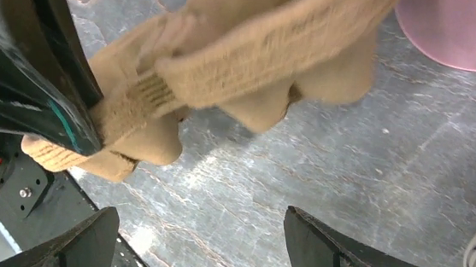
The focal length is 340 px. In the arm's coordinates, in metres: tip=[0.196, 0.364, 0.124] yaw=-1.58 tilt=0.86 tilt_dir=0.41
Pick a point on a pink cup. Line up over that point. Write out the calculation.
Pink cup: at (439, 6)
Going straight down, the gripper lands at: (265, 182)
Gap right in the picture ≈ 0.102 m
Gap up in the picture ≈ 0.109 m
Picture right, in the arm's axes = (cos(yaw), sin(yaw)) = (cos(-1.58), sin(-1.58)) = (-0.009, -1.000)
Picture up, in the arm's axes = (-sin(yaw), cos(yaw)) = (1.000, -0.009)
Move = gap right × picture right + gap up × picture up = 0.102 × (-0.009, -1.000) + 0.109 × (1.000, -0.009) = (0.108, -0.103) m
New position = tip + move = (0.196, 0.364) + (0.108, -0.103) = (0.304, 0.261) m
Distance to move = √(0.108² + (-0.103)²) = 0.149 m
Lined up before the move (within 0.02 m)? 0.149 ≥ 0.02, so no
